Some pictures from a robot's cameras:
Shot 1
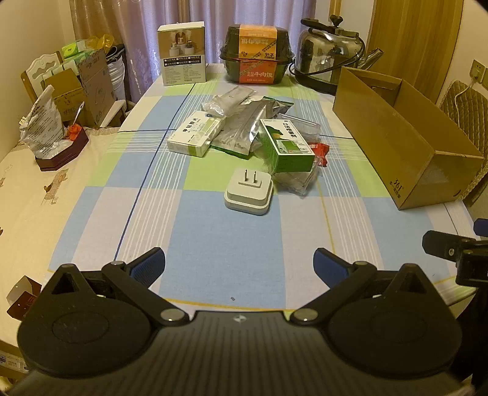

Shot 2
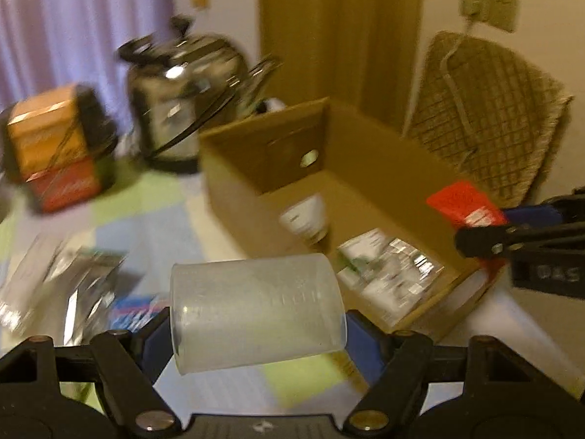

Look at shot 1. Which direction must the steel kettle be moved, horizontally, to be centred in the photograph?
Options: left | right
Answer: left
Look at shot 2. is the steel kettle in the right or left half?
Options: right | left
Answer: left
